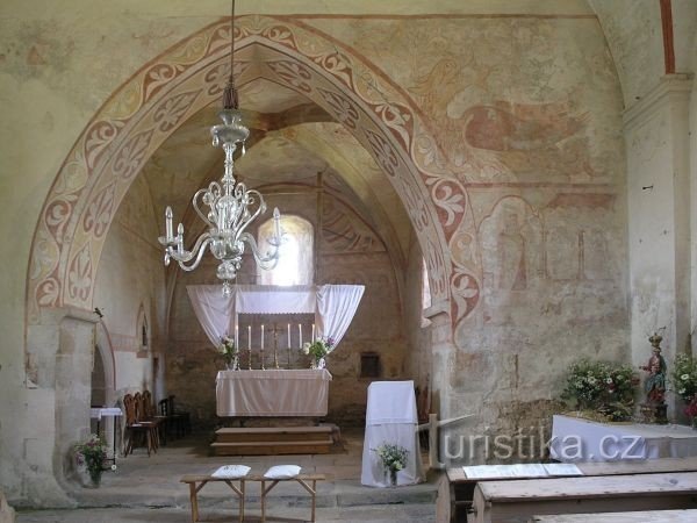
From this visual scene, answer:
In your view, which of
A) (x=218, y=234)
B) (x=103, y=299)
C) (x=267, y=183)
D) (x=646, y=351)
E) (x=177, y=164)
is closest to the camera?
(x=218, y=234)

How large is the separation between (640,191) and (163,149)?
7814 mm

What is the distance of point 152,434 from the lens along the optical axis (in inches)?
475

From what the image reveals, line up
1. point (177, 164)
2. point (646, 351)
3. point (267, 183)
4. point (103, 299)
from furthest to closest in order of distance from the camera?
point (267, 183) > point (177, 164) > point (103, 299) > point (646, 351)

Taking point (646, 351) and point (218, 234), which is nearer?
point (218, 234)

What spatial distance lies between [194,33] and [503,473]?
6.13 m

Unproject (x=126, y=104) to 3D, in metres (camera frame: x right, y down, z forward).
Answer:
(-2.49, -1.76, 8.65)

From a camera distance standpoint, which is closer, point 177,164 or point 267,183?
point 177,164

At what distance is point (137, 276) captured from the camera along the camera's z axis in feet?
43.0

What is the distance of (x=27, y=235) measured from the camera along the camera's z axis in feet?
28.0

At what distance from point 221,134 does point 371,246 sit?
32.7 feet

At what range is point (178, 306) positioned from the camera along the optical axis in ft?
51.2

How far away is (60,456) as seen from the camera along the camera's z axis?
27.7ft

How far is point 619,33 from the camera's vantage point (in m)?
8.36

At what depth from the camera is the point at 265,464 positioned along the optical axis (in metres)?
10.4

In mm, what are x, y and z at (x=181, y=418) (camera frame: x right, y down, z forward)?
(-3044, 2874, 14102)

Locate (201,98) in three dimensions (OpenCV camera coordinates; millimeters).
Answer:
(-1782, -1979, 9367)

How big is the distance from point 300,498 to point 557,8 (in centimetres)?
608

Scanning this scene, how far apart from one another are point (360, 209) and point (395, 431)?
24.6ft

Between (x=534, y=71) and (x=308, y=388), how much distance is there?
19.1 ft

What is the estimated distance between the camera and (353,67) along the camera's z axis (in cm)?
862

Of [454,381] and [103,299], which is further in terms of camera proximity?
[103,299]

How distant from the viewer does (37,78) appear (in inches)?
340
